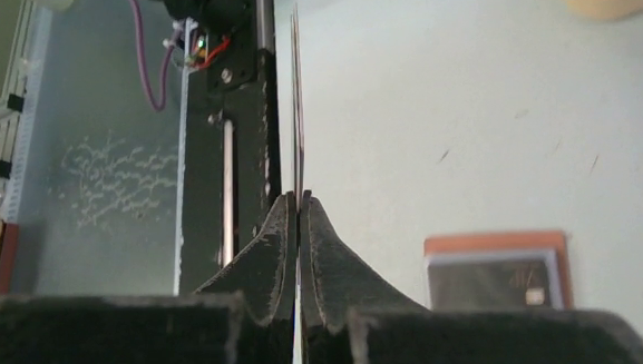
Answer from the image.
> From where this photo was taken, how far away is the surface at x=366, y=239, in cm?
43.8
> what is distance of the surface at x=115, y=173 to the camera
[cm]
62.9
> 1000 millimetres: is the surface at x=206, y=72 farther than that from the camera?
no
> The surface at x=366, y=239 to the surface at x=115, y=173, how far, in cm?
37.3
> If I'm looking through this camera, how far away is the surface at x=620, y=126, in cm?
36.3
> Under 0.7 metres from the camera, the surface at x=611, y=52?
yes
